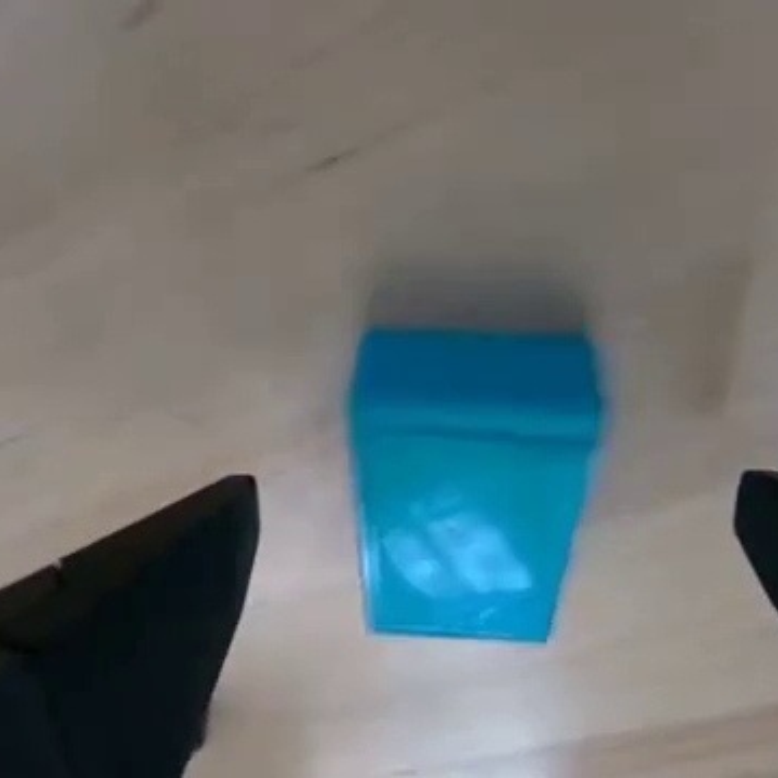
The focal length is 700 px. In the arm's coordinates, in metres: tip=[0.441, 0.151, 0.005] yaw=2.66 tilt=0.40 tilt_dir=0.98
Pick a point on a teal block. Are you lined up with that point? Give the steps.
Teal block: at (472, 480)
Where the gripper would land: (508, 506)
Offset right in the image ≈ -0.006 m
Offset up in the image ≈ 0.015 m
Image right, in the arm's axes = (cos(yaw), sin(yaw)) = (cos(2.66), sin(2.66)) = (-0.886, 0.463)
Image up, in the arm's axes = (-sin(yaw), cos(yaw)) = (-0.463, -0.886)
Move = offset right × image right + offset up × image up = -0.006 × (-0.886, 0.463) + 0.015 × (-0.463, -0.886) = (-0.002, -0.016) m
New position = tip + move = (0.441, 0.151) + (-0.002, -0.016) = (0.439, 0.135) m
Distance to move = √((-0.002)² + (-0.016)²) = 0.016 m
Lined up (within 0.02 m)? 0.016 < 0.02, so yes
